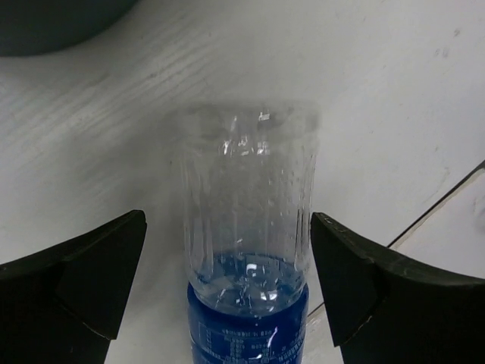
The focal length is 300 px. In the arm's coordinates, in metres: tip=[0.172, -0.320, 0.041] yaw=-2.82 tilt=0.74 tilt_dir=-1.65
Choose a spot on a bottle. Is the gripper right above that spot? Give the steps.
Bottle: at (250, 152)
Where the gripper would land: (211, 202)
Gap right in the picture ≈ 0.026 m
Gap up in the picture ≈ 0.029 m
Picture right, in the arm's axes = (cos(yaw), sin(yaw)) = (cos(-2.82), sin(-2.82)) = (-0.949, -0.316)
Picture up, in the arm's axes = (-sin(yaw), cos(yaw)) = (0.316, -0.949)
Move = gap right * picture right + gap up * picture up = 0.026 * (-0.949, -0.316) + 0.029 * (0.316, -0.949) = (-0.016, -0.036) m
Target = tip + move = (0.172, -0.320) + (-0.016, -0.036) = (0.156, -0.356) m
Distance to move = sqrt((-0.016)^2 + (-0.036)^2) = 0.039 m
Lined up (within 0.02 m)? 0.039 >= 0.02, so no
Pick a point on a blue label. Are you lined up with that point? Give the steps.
Blue label: at (224, 339)
Where the gripper would land: (211, 202)
Gap right in the picture ≈ -0.009 m (as if seen from straight overhead; perspective puts the point's pixel right of the landing spot)
Gap up in the picture ≈ -0.049 m
Picture right, in the arm's axes = (cos(yaw), sin(yaw)) = (cos(-2.82), sin(-2.82)) = (-0.949, -0.316)
Picture up, in the arm's axes = (-sin(yaw), cos(yaw)) = (0.316, -0.949)
Move = gap right * picture right + gap up * picture up = -0.009 * (-0.949, -0.316) + (-0.049) * (0.316, -0.949) = (-0.007, 0.049) m
Target = tip + move = (0.172, -0.320) + (-0.007, 0.049) = (0.165, -0.271) m
Distance to move = sqrt((-0.007)^2 + 0.049^2) = 0.049 m
Lined up (within 0.02 m)? 0.049 >= 0.02, so no
